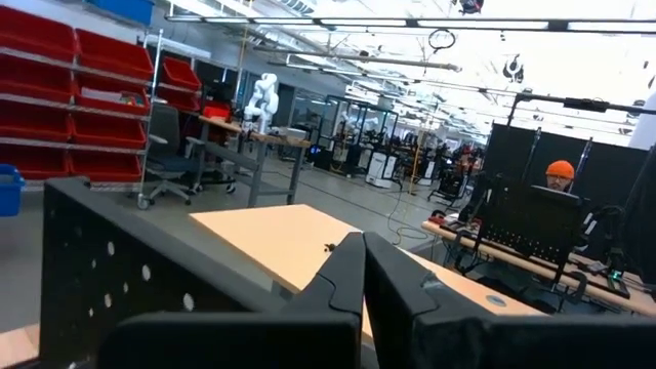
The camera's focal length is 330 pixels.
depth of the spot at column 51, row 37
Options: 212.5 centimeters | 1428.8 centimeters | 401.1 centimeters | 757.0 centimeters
212.5 centimeters
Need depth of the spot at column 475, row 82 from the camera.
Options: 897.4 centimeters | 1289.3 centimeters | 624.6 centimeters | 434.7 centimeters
434.7 centimeters
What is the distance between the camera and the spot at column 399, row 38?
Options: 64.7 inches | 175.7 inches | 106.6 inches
175.7 inches
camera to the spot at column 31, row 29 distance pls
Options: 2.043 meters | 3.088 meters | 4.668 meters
2.043 meters
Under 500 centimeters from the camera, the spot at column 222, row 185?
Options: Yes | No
Yes
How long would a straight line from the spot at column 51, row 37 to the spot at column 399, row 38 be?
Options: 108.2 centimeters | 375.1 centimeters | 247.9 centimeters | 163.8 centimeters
375.1 centimeters
